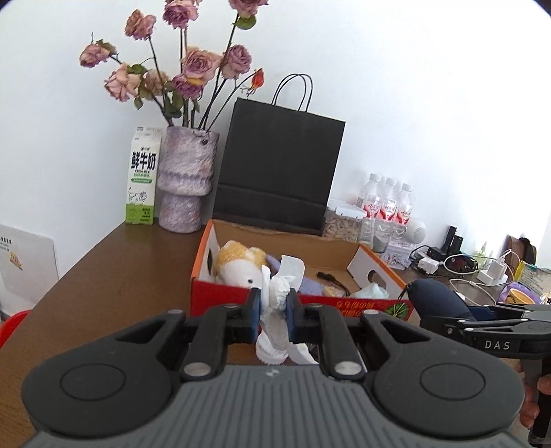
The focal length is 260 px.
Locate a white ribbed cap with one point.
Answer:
(270, 351)

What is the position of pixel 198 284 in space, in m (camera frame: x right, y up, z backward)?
(-0.084, -0.060, -0.278)

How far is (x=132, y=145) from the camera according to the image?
1.639ft

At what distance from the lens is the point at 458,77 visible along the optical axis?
0.615 metres

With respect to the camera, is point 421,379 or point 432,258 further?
point 432,258

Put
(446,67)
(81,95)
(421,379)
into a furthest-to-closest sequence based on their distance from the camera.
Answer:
(446,67)
(81,95)
(421,379)

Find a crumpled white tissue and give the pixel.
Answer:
(280,293)

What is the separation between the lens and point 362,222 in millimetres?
613

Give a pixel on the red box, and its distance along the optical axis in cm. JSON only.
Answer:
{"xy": [220, 296], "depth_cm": 28.7}

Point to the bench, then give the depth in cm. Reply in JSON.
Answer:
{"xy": [103, 275], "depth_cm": 34.3}

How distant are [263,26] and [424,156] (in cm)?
62.3

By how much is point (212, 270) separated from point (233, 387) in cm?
36.3

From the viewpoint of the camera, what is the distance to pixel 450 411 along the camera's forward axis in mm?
35

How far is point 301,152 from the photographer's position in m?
0.550

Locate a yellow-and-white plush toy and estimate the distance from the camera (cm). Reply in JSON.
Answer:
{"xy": [239, 265], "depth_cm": 36.8}

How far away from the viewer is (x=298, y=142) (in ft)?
1.784

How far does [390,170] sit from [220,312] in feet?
2.441

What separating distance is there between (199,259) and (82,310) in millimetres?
183

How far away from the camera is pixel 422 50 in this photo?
0.579 metres

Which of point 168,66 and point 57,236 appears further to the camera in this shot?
point 57,236

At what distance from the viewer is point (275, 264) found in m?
0.418

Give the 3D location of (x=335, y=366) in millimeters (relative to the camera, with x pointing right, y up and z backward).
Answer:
(17, -36, -60)
